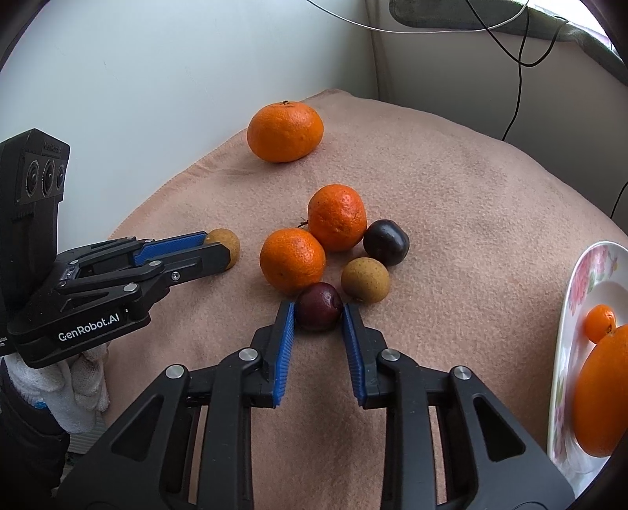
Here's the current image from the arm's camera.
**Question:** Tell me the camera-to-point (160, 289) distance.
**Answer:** Roughly 10.2 centimeters from the viewpoint.

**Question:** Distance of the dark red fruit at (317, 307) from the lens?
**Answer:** It's about 11.4 centimeters away.

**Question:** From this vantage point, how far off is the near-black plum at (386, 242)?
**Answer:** I'd say 12.9 centimeters.

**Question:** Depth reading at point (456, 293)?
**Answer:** Roughly 11.7 centimeters from the viewpoint.

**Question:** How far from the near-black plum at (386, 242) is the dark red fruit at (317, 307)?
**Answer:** I'd say 5.1 centimeters.

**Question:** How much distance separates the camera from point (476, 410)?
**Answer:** Point (476, 410) sits about 5.0 centimeters away.

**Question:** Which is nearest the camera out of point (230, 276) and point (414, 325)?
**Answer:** Point (414, 325), I think.

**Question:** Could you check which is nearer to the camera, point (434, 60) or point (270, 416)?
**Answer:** point (270, 416)

